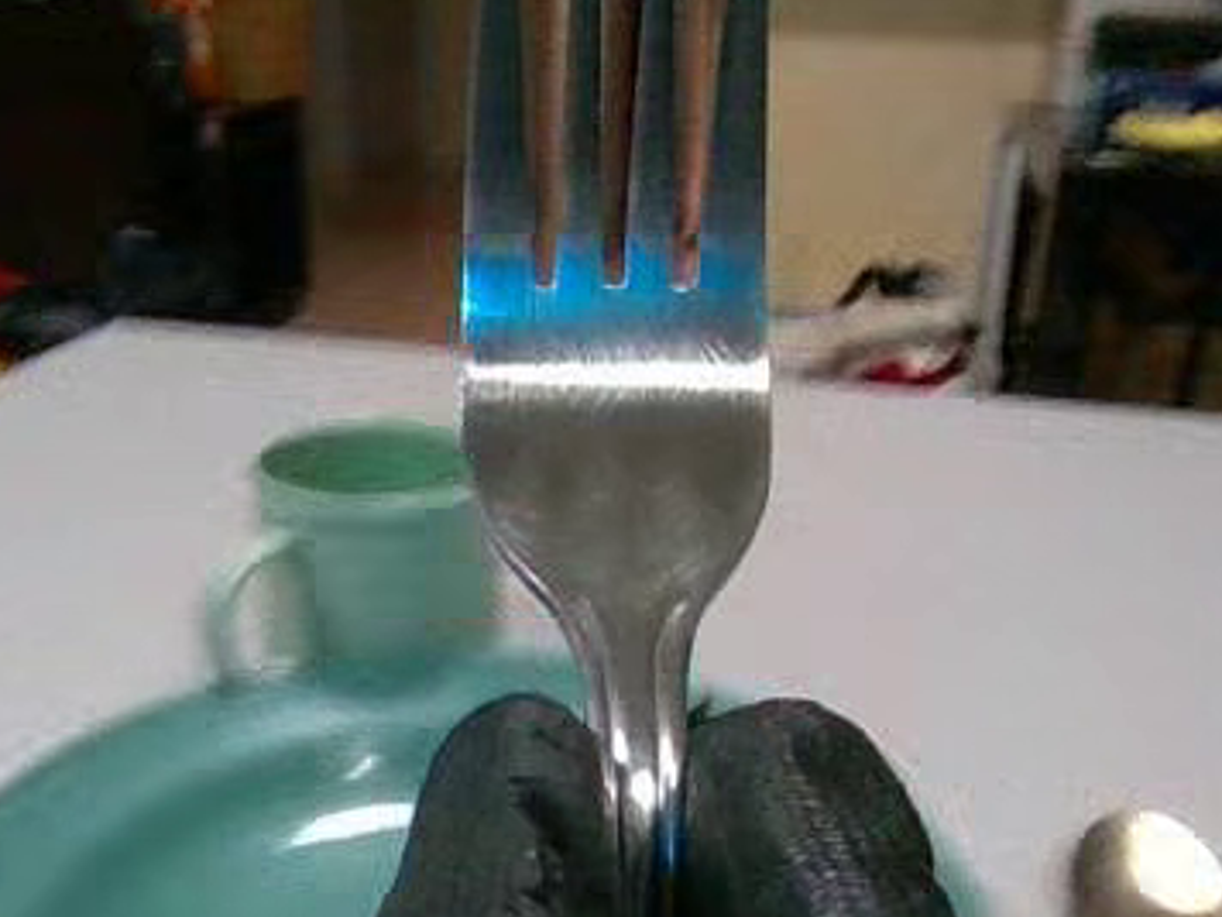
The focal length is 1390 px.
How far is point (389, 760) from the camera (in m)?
0.359
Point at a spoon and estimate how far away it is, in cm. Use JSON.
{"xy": [1158, 911], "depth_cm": 29.8}
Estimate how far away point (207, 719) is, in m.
0.356
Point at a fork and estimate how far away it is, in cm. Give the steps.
Location: (616, 389)
Opposite edges: (465, 439), (767, 439)
Size in the image = 767 - 465 = 302 px
Real size ≈ 2.5 cm
Distance = focal length × real size / size in the image = 1390 × 2.5 / 302 = 11.5 cm
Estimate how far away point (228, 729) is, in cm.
35.5
